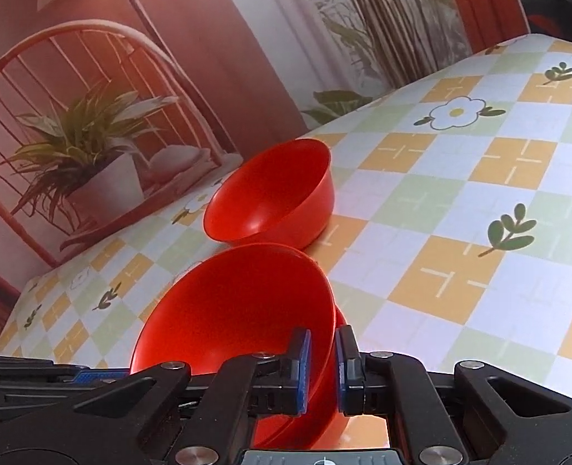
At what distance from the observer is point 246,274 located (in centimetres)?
20.4

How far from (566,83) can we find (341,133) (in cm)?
24.6

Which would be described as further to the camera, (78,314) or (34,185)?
(34,185)

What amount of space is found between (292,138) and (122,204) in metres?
0.307

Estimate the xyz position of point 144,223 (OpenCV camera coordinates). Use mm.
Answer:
(-198, -13, 562)

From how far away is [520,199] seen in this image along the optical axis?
0.250m

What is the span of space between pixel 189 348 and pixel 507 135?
0.285m

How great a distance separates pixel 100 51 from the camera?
0.515 meters

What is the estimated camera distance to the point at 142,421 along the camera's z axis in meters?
0.066

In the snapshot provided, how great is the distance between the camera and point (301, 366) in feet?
0.344

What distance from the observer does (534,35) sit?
0.401 m

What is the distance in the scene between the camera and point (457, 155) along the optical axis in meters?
0.315

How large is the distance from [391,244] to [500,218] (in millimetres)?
79

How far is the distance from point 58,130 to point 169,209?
0.786 ft

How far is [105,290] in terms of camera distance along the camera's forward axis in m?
0.480

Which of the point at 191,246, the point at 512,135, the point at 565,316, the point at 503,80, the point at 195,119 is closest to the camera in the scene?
the point at 565,316

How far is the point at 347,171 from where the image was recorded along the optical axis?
1.255 ft

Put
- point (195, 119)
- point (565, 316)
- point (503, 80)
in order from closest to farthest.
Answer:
point (565, 316), point (503, 80), point (195, 119)

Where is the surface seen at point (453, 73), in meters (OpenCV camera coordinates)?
(0.189, -0.184, 0.426)

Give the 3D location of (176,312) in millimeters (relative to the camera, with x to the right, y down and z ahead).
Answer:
(-57, 41, 208)

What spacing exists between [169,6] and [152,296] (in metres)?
0.384

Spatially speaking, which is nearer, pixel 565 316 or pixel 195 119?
pixel 565 316

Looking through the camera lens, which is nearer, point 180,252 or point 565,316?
point 565,316
